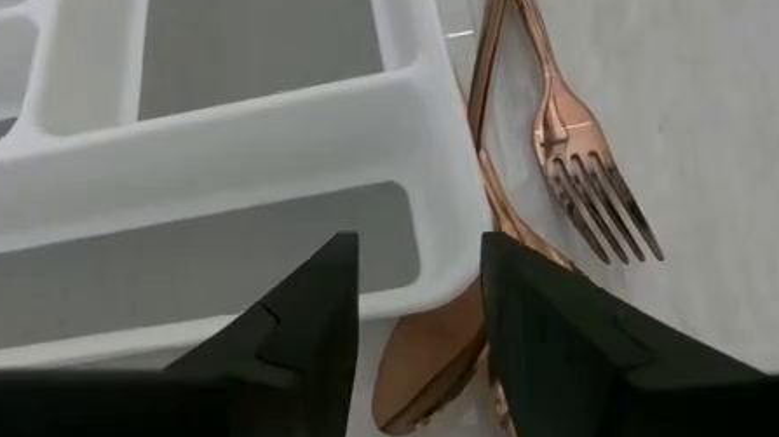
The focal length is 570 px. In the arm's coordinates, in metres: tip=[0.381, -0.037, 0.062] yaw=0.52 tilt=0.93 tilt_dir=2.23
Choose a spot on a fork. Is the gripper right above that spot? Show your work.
Fork: pixel (602, 197)
Going straight down, the gripper lands at: (427, 280)
Offset right in the picture ≈ 0.052 m
Offset up in the picture ≈ 0.040 m
Picture right, in the arm's axes = (cos(yaw), sin(yaw)) = (cos(0.52), sin(0.52)) = (0.868, 0.497)
Picture up, in the arm's axes = (-sin(yaw), cos(yaw)) = (-0.497, 0.868)
Move = offset right × picture right + offset up × picture up = 0.052 × (0.868, 0.497) + 0.040 × (-0.497, 0.868) = (0.025, 0.061) m
New position = tip + move = (0.381, -0.037) + (0.025, 0.061) = (0.406, 0.024) m
Distance to move = √(0.025² + 0.061²) = 0.066 m
Lined up (within 0.02 m)? 0.066 ≥ 0.02, so no
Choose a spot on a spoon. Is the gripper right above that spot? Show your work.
Spoon: pixel (429, 354)
Going straight down, the gripper lands at: (427, 280)
Offset right in the picture ≈ -0.002 m
Offset up in the picture ≈ -0.010 m
Picture right, in the arm's axes = (cos(yaw), sin(yaw)) = (cos(0.52), sin(0.52)) = (0.868, 0.497)
Picture up, in the arm's axes = (-sin(yaw), cos(yaw)) = (-0.497, 0.868)
Move = offset right × picture right + offset up × picture up = -0.002 × (0.868, 0.497) + (-0.010) × (-0.497, 0.868) = (0.003, -0.010) m
New position = tip + move = (0.381, -0.037) + (0.003, -0.010) = (0.384, -0.047) m
Distance to move = √(0.003² + (-0.010)²) = 0.010 m
Lined up (within 0.02 m)? 0.010 < 0.02, so yes
